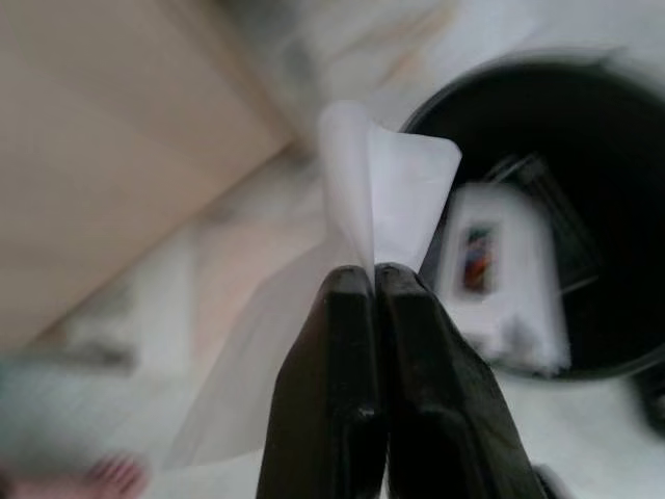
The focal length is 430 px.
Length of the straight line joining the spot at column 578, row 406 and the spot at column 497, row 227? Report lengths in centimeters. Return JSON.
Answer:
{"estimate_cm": 31}
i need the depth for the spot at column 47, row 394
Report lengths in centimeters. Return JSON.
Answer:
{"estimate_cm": 80}
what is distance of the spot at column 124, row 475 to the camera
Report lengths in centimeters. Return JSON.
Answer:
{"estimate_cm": 72}
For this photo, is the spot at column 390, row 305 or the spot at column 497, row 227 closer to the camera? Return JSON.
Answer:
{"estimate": "spot at column 390, row 305"}
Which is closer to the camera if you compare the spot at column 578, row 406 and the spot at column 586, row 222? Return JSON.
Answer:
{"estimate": "spot at column 586, row 222"}
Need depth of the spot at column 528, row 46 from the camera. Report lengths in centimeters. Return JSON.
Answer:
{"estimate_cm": 61}
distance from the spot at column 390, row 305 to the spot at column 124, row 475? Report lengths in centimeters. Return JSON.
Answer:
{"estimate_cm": 85}
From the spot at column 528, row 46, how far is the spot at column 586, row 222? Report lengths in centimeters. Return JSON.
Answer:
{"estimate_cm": 30}
